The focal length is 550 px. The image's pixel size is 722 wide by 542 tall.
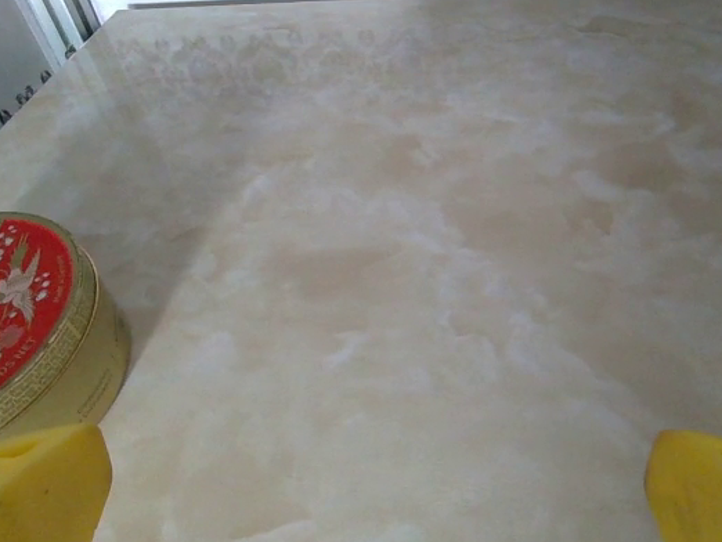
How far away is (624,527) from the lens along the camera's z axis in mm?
146

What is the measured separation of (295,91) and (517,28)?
0.152 metres

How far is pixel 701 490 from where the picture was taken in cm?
7.9

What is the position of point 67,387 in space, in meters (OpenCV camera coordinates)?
(-0.090, 0.036, 0.168)

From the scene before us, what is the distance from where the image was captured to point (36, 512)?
0.257ft

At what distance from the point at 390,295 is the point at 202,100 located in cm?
18.9

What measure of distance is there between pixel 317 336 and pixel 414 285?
4.2 cm

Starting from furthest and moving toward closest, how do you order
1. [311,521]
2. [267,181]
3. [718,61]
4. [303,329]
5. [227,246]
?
[718,61], [267,181], [227,246], [303,329], [311,521]

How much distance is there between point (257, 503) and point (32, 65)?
0.419 meters

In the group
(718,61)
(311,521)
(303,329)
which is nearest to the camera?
(311,521)

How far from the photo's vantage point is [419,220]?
0.767 feet

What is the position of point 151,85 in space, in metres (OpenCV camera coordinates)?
(-0.132, -0.117, 0.340)

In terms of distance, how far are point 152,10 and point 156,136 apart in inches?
7.32

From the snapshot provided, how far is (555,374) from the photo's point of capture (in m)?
0.179

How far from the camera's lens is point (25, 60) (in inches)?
16.51

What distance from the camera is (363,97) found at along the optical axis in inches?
12.04

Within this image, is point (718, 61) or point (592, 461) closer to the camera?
point (592, 461)

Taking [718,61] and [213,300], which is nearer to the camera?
[213,300]

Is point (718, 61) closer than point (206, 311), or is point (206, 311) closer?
point (206, 311)

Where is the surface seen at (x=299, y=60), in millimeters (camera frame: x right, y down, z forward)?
(-39, -134, 343)

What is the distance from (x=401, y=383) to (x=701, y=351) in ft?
0.330

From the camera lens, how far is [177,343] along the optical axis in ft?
0.667

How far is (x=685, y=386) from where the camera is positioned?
0.171 meters
